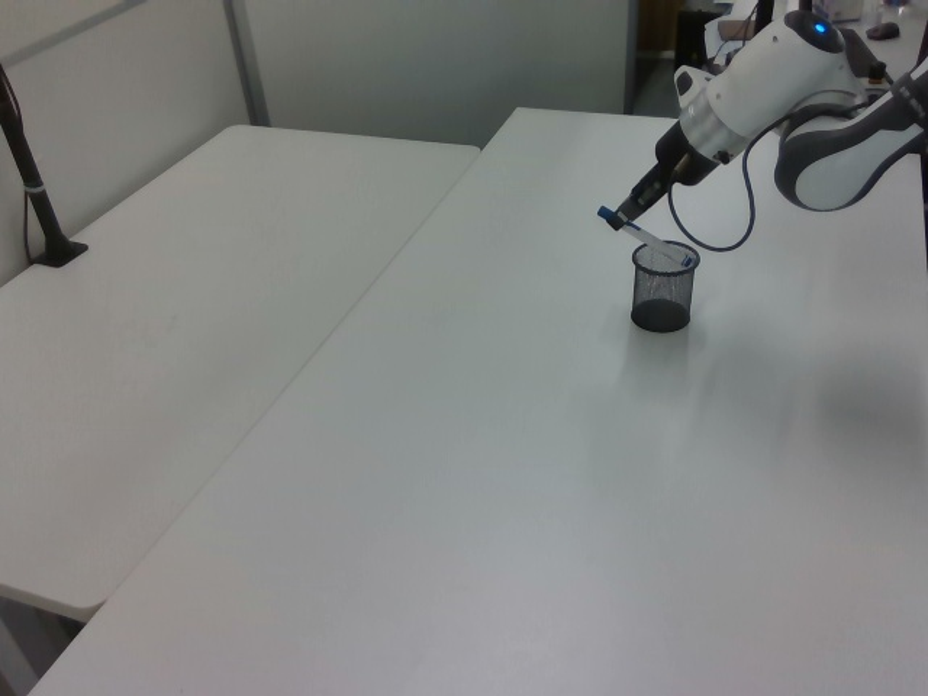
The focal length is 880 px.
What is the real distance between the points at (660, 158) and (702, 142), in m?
0.066
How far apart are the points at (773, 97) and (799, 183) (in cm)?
10.1
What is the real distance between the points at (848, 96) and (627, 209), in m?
0.292
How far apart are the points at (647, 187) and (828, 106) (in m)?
0.232
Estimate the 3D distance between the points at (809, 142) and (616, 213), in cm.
30.4
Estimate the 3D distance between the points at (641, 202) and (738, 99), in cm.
17.2
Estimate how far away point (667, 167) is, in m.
1.085
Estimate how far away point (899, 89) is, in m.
0.879
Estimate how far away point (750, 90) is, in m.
0.972
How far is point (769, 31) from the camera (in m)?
0.951
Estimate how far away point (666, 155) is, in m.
1.082
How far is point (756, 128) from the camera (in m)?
1.011
